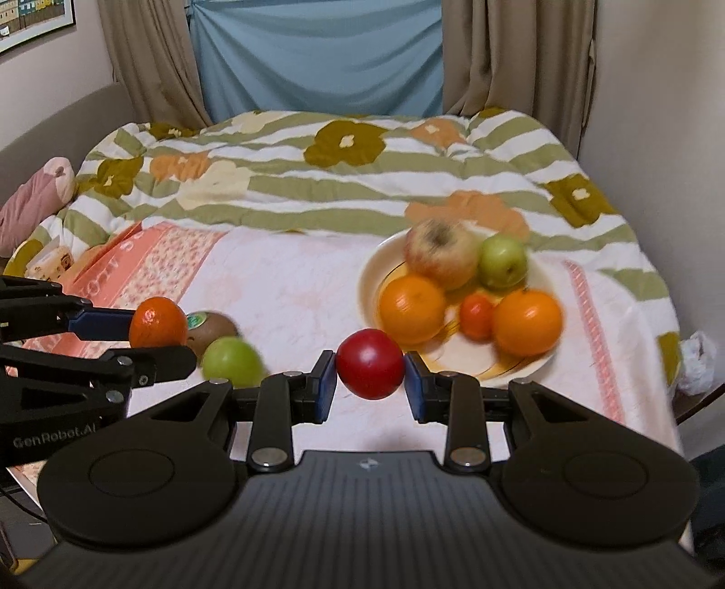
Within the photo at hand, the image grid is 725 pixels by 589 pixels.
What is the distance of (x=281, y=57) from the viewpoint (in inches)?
49.71

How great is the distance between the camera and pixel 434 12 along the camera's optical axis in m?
1.071

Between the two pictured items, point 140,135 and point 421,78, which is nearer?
point 140,135

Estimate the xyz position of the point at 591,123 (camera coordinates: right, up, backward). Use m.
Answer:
(0.923, 0.637, -1.062)

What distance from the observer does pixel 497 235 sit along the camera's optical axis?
0.324 metres

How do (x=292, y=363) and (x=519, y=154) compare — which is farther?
(x=519, y=154)

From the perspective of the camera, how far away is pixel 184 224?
0.810 metres

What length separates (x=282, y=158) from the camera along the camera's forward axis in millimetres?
969

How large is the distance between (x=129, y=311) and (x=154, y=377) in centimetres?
5.6

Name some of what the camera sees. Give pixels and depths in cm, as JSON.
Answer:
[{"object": "kiwi", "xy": [212, 326], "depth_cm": 27.9}, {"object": "pink floral cloth", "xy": [290, 281], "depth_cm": 36.4}, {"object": "red tomato", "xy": [369, 369], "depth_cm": 12.9}, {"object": "striped flowered quilt", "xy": [344, 172], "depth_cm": 88.2}, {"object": "green apple", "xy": [503, 262], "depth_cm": 30.7}, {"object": "cream bowl", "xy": [520, 367], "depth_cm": 24.8}]

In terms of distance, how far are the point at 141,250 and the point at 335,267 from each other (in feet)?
0.988

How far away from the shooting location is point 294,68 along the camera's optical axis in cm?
130.1

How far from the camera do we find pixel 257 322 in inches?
12.81

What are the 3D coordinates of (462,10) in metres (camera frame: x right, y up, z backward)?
(0.340, 0.949, -0.884)

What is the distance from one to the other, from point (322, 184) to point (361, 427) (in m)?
0.710

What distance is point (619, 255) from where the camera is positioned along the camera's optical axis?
1.854 feet

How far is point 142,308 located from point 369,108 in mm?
1498
